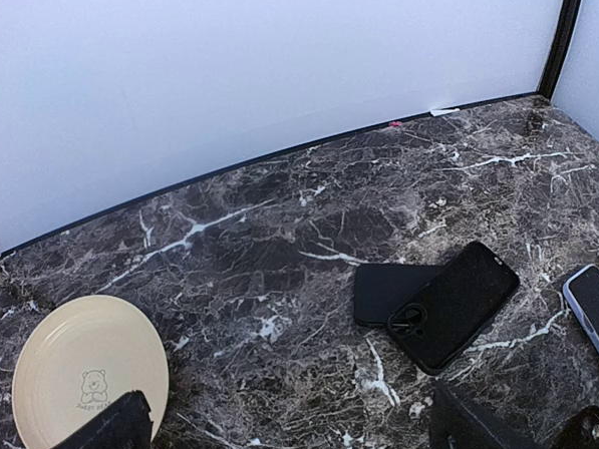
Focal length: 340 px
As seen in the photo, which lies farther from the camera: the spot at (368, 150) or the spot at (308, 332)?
The spot at (368, 150).

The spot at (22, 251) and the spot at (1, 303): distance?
92 mm.

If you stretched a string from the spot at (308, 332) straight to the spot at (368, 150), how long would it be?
284 mm.

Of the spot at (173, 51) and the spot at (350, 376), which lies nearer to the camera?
The spot at (350, 376).

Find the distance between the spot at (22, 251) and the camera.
408 mm.

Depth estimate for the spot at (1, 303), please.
351 mm.

